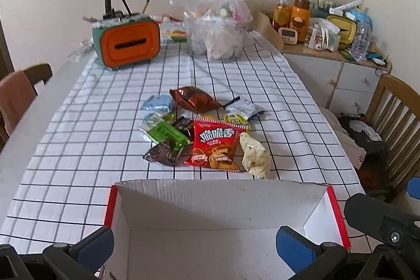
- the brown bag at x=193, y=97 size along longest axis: 11.8 centimeters
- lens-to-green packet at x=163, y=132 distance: 49.2 centimeters
